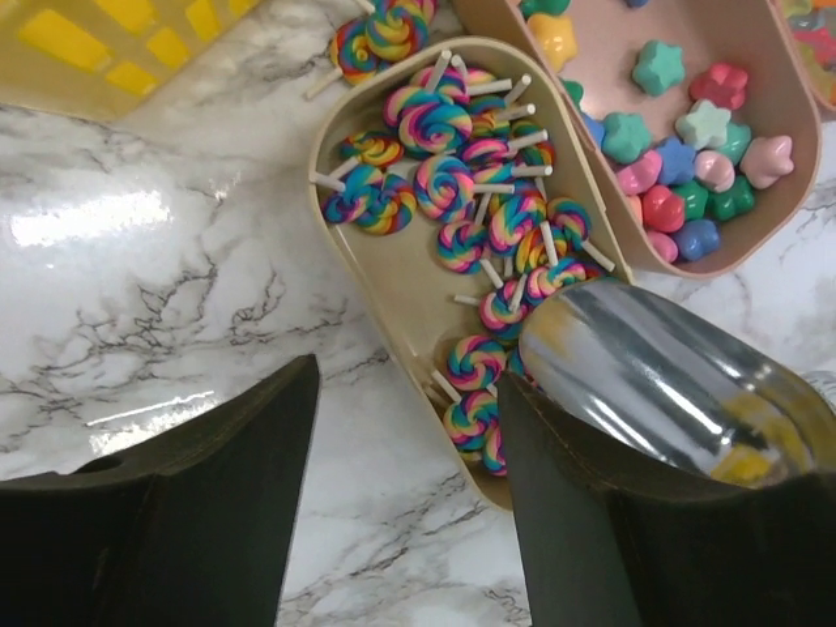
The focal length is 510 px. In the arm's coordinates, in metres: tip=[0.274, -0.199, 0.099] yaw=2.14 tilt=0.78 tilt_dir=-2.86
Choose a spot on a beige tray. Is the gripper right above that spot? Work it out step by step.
Beige tray: pixel (408, 290)
Spot straight below the gripper: (356, 338)
Gap right in the image ≈ 0.022 m
Gap up in the image ≈ 0.021 m
Image right, in the arm's axes = (cos(yaw), sin(yaw)) = (cos(2.14), sin(2.14)) = (-0.539, 0.842)
Image up, in the arm's axes = (-sin(yaw), cos(yaw)) = (-0.842, -0.539)
Move = gap right · image right + gap up · image up = 0.022 · (-0.539, 0.842) + 0.021 · (-0.842, -0.539) = (-0.030, 0.007) m
Target = tip + move = (0.274, -0.199) + (-0.030, 0.007) = (0.244, -0.192) m
Distance to move = √((-0.030)² + 0.007²) = 0.031 m
Lined up (within 0.02 m)? 0.031 ≥ 0.02, so no
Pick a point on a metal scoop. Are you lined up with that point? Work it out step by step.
Metal scoop: pixel (636, 366)
Spot straight below the gripper: (356, 338)
Gap right in the image ≈ 0.088 m
Gap up in the image ≈ -0.002 m
Image right, in the arm's axes = (cos(yaw), sin(yaw)) = (cos(2.14), sin(2.14)) = (-0.539, 0.842)
Image up, in the arm's axes = (-sin(yaw), cos(yaw)) = (-0.842, -0.539)
Move = gap right · image right + gap up · image up = 0.088 · (-0.539, 0.842) + (-0.002) · (-0.842, -0.539) = (-0.046, 0.075) m
Target = tip + move = (0.274, -0.199) + (-0.046, 0.075) = (0.228, -0.124) m
Distance to move = √((-0.046)² + 0.075²) = 0.088 m
Lined up (within 0.02 m)? 0.088 ≥ 0.02, so no
